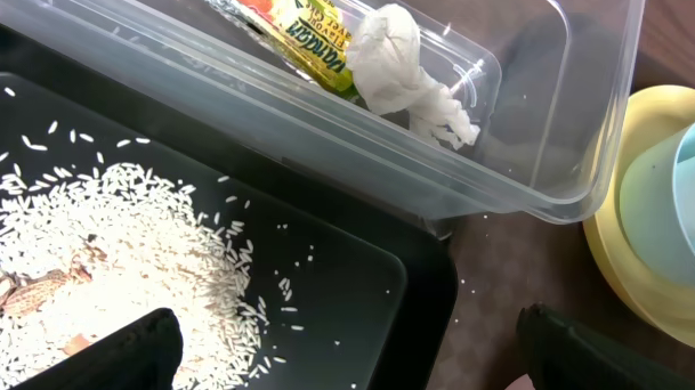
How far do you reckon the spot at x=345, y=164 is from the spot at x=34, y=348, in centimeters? around 16.7 cm
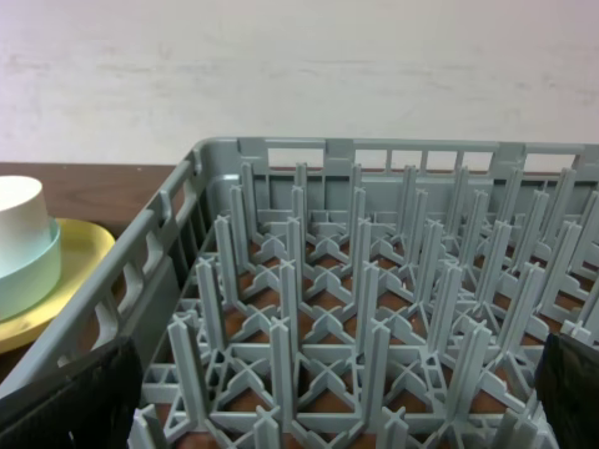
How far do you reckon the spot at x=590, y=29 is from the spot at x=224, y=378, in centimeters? around 58.6 cm
